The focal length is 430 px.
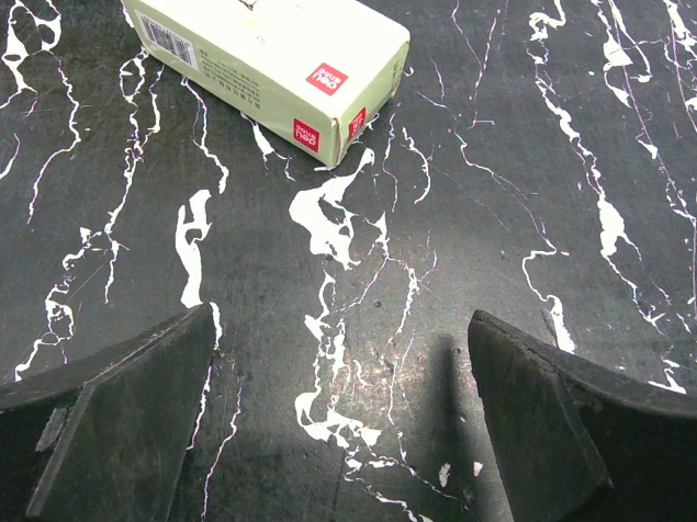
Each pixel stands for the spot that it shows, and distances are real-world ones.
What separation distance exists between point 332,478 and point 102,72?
0.663 feet

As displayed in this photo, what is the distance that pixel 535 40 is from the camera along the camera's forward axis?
9.10 inches

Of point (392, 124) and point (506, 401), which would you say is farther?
point (392, 124)

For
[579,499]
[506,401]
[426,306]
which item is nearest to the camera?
[579,499]

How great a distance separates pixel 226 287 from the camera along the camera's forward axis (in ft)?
0.534

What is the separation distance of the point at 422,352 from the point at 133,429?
100 millimetres

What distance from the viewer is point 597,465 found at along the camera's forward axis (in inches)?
2.84

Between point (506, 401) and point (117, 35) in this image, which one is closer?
point (506, 401)

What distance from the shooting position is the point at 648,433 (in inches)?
2.37

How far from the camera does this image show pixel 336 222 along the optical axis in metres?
0.178

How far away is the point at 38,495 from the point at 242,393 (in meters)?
0.084

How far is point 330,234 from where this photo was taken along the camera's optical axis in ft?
0.577

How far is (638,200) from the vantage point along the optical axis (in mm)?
195

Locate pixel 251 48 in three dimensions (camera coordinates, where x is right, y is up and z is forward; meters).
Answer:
(-0.037, 0.082, 0.165)

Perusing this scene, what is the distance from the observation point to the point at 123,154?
7.15 inches

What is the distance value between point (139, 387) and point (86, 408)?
2.0 cm

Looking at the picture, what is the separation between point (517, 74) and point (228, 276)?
176 mm

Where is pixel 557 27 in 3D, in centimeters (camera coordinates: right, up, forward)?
(11.5, 12.8, 23.7)

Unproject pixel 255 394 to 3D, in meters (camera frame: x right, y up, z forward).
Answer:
(-0.033, -0.047, 0.149)

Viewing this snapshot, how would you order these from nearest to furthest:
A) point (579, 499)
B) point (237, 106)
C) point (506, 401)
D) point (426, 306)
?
point (579, 499) → point (506, 401) → point (426, 306) → point (237, 106)

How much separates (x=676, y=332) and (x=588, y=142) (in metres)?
0.094

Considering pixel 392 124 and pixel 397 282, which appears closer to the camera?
pixel 397 282

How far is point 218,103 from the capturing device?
196 millimetres
